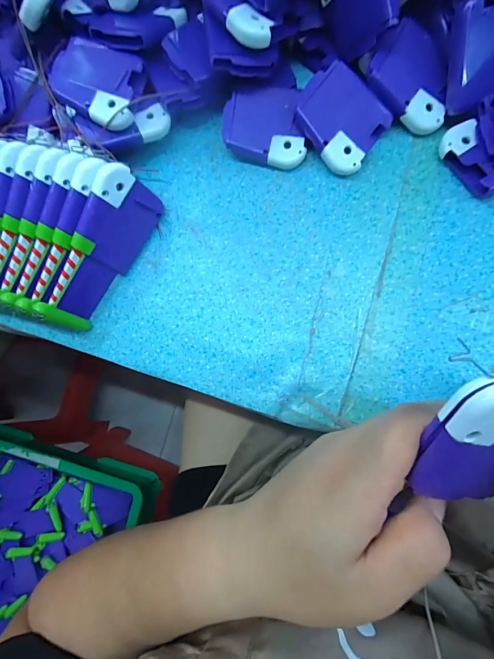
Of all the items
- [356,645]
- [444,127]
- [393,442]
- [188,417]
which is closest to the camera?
[393,442]

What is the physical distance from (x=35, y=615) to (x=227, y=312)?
0.24 metres

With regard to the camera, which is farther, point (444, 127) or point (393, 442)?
point (444, 127)

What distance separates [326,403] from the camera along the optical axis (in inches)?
9.15

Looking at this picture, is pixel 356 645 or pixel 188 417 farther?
pixel 188 417

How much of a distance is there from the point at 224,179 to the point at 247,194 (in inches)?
0.87

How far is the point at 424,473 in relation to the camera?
13.6cm

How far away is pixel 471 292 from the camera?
22.4cm

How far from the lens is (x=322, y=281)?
24.2 centimetres

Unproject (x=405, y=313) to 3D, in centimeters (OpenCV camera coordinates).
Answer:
(10.8, -1.1, 23.0)

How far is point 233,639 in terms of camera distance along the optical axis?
20.1cm

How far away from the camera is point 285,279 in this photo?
0.808ft

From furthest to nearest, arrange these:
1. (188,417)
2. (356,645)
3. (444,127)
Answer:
(188,417) → (444,127) → (356,645)

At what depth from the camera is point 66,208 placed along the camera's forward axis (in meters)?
0.23

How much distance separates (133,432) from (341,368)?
3.113 ft

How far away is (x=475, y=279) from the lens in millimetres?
224

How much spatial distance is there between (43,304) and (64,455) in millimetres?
406

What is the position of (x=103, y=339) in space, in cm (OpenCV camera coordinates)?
(-11.3, 0.8, 26.7)

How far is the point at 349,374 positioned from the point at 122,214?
0.640ft

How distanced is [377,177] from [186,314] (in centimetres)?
17.1

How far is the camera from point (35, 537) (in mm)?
514

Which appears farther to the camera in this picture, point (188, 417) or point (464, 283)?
point (188, 417)

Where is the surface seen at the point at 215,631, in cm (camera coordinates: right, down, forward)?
(-2.0, 19.0, 21.2)
